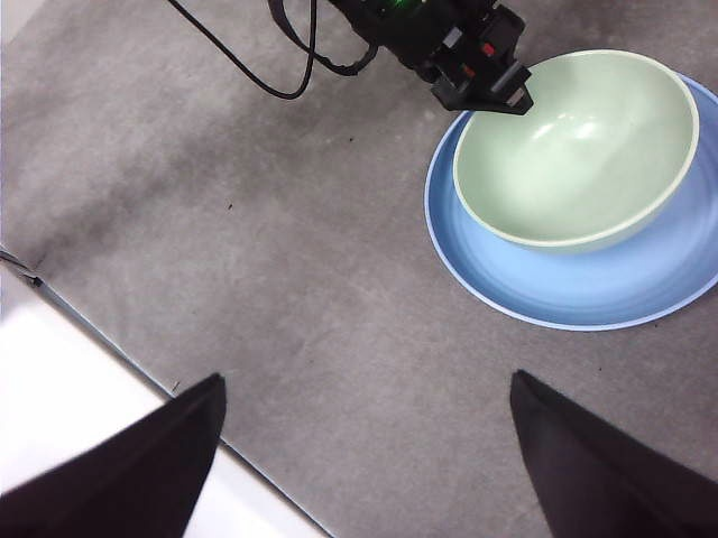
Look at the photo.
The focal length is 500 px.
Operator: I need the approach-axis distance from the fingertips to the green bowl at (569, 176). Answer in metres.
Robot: The fingertips would draw even with the green bowl at (569, 176) after a forward move of 0.240 m.
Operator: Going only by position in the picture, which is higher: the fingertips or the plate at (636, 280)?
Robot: In the picture, the plate at (636, 280) appears higher than the fingertips.
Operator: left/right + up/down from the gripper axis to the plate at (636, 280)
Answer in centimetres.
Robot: The sideways and vertical offset from the gripper's axis to the plate at (636, 280) is 16.7 cm right and 5.0 cm down.
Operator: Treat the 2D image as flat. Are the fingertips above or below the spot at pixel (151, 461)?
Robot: In the 2D image, the fingertips are above the spot at pixel (151, 461).
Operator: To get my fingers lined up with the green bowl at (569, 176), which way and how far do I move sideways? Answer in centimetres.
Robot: The horizontal offset in the image from the tool tip to the green bowl at (569, 176) is 13.7 cm right.
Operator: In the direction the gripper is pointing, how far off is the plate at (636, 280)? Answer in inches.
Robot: Along the gripper's pointing direction, the plate at (636, 280) lies ahead of the fingertips by 7.4 in.
